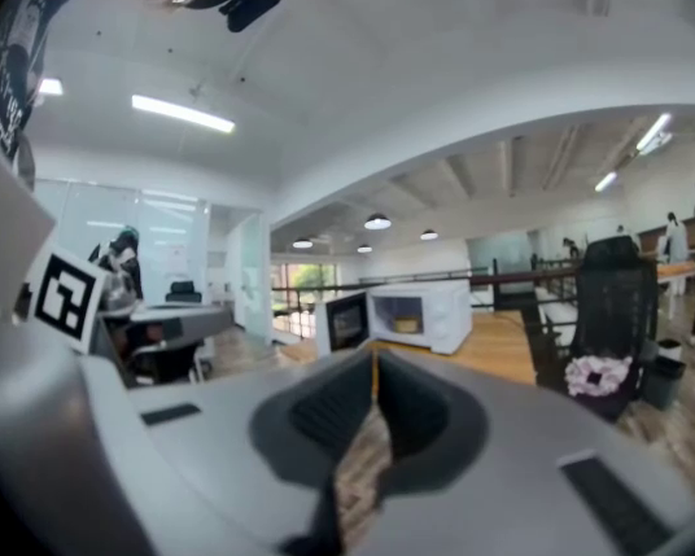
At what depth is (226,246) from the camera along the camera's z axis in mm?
5207

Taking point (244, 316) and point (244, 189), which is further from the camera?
point (244, 316)

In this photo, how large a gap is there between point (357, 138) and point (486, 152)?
3.49 meters

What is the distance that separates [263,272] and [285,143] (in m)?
2.49

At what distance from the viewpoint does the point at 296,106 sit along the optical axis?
2396mm

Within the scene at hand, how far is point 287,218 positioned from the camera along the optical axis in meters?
3.19

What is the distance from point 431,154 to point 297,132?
269.1 cm

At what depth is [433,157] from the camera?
4.918ft

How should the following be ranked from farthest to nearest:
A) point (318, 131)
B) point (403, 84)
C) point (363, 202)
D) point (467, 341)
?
point (363, 202), point (318, 131), point (403, 84), point (467, 341)

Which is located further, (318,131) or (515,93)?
(318,131)

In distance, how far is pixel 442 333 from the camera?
64.4 cm

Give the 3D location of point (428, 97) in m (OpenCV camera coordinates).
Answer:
(0.768, -1.802, 1.351)

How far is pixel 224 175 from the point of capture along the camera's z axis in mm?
2876

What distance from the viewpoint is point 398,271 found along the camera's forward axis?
747.0 cm

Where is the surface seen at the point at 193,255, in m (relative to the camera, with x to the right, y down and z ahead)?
(-2.333, -0.267, 2.602)

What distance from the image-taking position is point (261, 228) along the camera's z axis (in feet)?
10.98

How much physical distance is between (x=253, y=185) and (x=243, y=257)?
152.8 cm

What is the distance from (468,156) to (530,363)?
16.102 feet

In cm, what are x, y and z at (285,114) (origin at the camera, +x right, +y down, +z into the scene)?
(-109.0, -258.3, 248.0)

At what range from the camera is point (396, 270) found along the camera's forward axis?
24.687ft

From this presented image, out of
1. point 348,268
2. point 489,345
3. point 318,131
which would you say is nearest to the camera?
point 489,345

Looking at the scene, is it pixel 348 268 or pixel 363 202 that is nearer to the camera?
pixel 363 202

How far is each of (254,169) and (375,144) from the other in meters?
2.56
